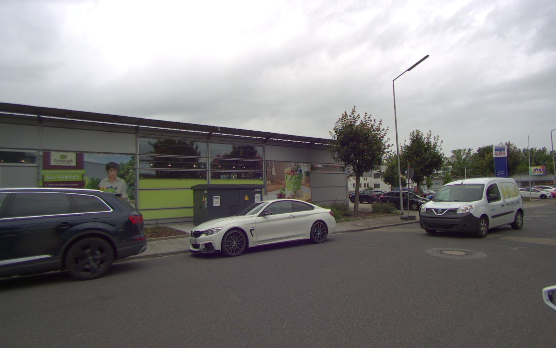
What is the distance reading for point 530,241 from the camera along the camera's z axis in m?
7.28

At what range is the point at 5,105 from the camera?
36.5 ft

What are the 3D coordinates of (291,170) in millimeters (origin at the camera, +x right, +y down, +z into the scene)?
(782, -335, 19690)

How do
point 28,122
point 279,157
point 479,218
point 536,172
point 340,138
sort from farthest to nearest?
point 536,172, point 279,157, point 340,138, point 28,122, point 479,218

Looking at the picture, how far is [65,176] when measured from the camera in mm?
12702

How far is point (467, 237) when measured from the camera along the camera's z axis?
26.8 feet

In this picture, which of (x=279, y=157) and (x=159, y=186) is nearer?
(x=159, y=186)

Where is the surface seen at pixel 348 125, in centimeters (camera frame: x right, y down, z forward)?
(434, -308, 1803)

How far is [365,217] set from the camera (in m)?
15.4

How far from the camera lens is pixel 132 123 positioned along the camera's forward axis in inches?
555

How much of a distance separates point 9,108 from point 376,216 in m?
17.5

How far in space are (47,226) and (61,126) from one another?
1001 centimetres

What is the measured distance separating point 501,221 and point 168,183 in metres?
14.6

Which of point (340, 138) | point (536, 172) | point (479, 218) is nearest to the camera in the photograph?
point (479, 218)

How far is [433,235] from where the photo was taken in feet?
28.6

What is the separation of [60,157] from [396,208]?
68.5 ft

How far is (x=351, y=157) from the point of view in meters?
18.5

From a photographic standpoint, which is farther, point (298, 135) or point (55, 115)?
point (298, 135)

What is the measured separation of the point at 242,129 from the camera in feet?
54.0

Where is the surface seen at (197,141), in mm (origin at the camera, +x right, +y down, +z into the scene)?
(-5480, -2164, 18790)

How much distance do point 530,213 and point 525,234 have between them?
26.7 ft

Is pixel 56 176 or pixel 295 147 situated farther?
pixel 295 147

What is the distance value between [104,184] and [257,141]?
28.7 feet
